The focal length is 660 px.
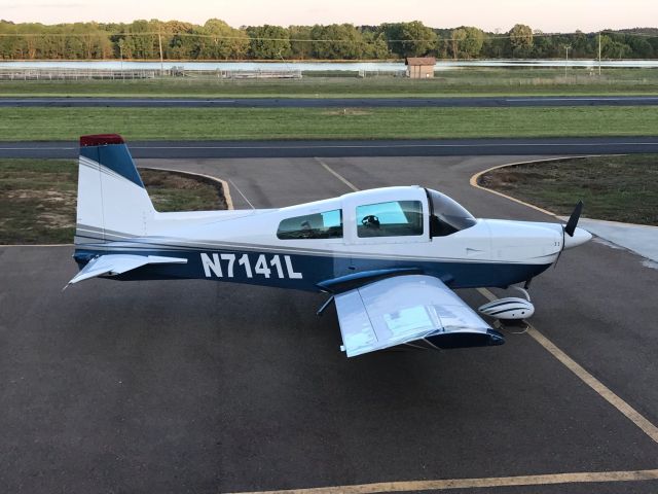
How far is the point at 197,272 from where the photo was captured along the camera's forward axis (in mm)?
10844

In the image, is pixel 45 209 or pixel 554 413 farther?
pixel 45 209

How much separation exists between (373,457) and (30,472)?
362 centimetres

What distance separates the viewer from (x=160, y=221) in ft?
36.2

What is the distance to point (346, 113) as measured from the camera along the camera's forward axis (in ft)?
156

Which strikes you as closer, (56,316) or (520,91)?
(56,316)

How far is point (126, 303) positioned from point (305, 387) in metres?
4.79

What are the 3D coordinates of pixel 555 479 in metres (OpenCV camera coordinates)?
(2.33, 2.38, 6.78)

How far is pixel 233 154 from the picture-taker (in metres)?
31.6

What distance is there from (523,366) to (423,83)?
71304mm

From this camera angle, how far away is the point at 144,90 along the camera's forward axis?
67938 millimetres

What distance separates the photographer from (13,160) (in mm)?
28688

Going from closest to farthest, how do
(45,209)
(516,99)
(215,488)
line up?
(215,488)
(45,209)
(516,99)

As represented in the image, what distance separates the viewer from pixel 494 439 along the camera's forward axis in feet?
24.8

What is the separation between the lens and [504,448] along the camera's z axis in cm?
737

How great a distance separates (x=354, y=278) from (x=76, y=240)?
4.64 m

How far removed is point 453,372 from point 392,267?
2.05 meters

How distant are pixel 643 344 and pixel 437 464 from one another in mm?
4874

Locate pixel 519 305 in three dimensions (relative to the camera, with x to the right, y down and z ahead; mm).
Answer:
(3137, 956, 10875)

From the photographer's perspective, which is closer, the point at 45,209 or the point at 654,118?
the point at 45,209

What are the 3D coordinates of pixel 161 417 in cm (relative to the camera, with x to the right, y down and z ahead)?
(-204, 208, 807)

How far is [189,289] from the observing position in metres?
12.9

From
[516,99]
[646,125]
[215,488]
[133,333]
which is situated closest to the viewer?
[215,488]
